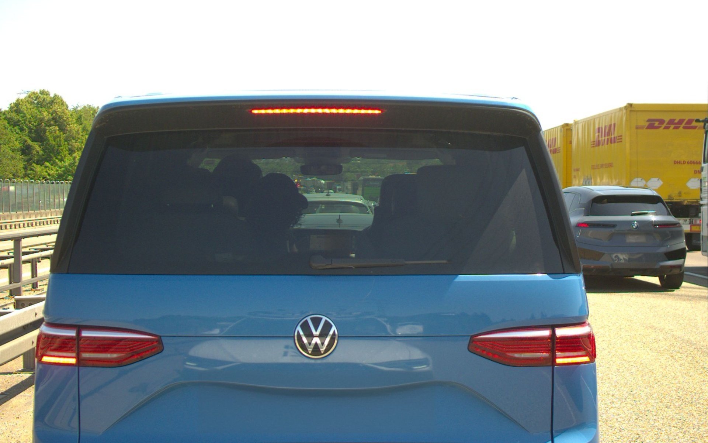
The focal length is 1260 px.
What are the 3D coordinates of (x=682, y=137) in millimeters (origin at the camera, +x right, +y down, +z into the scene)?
(8989, -2137, 34391)

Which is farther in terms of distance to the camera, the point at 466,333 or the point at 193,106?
the point at 193,106

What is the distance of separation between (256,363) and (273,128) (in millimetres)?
703

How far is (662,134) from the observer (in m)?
34.4

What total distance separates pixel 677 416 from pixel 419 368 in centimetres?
557

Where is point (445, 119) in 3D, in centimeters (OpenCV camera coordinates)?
(28, -29, 376)

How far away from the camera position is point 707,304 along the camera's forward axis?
17.7m

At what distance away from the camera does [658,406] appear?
359 inches

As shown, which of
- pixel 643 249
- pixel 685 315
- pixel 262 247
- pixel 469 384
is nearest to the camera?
pixel 469 384

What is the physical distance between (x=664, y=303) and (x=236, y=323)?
1489 cm

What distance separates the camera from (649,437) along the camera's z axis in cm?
815

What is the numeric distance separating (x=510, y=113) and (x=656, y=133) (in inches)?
1224

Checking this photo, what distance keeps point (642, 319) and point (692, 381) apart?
5.30 meters

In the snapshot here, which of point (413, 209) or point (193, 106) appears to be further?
point (193, 106)

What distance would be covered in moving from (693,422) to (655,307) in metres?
8.90

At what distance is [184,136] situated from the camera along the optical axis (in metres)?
3.81

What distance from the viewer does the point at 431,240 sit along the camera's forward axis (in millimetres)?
4016

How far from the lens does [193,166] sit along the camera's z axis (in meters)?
3.87

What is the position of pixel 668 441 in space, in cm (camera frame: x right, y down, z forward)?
(199, 140, 792)

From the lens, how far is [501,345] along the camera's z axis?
148 inches

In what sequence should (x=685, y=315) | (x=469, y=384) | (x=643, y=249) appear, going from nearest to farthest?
(x=469, y=384) < (x=685, y=315) < (x=643, y=249)

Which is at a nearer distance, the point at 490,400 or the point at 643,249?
the point at 490,400

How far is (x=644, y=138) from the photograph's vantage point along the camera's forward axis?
34407 mm
